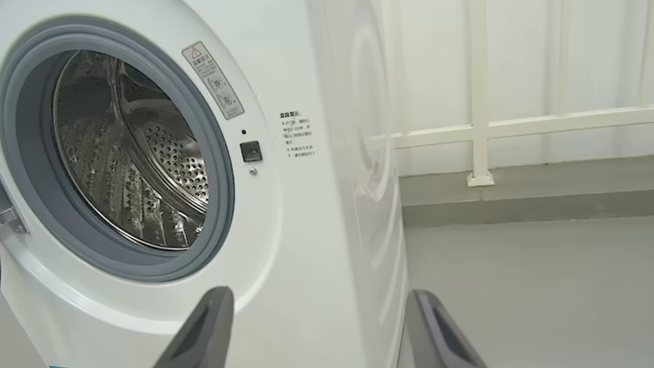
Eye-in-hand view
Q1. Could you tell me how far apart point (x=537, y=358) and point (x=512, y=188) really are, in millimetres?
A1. My estimate is 546 millimetres.

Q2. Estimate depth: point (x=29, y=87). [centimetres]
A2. Its depth is about 49.6 centimetres.

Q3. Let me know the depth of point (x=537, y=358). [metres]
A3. It's 0.685 metres away.

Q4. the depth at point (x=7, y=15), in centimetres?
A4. 45.7 centimetres.

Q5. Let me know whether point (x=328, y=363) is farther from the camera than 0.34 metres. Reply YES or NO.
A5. YES.

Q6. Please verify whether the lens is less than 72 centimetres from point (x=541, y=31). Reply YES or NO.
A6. NO.

